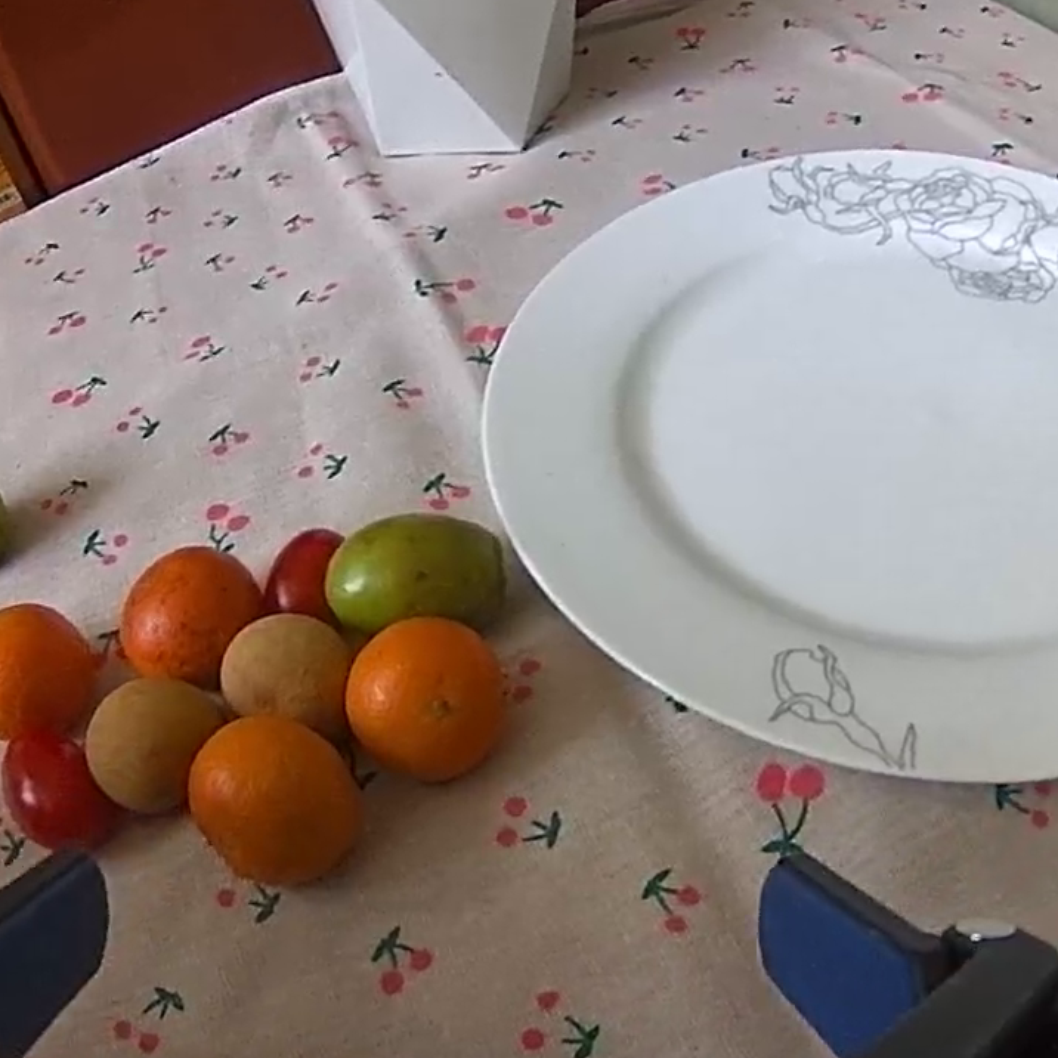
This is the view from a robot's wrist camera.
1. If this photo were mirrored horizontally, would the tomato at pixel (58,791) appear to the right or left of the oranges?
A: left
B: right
B
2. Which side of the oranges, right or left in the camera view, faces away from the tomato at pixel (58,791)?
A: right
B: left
A
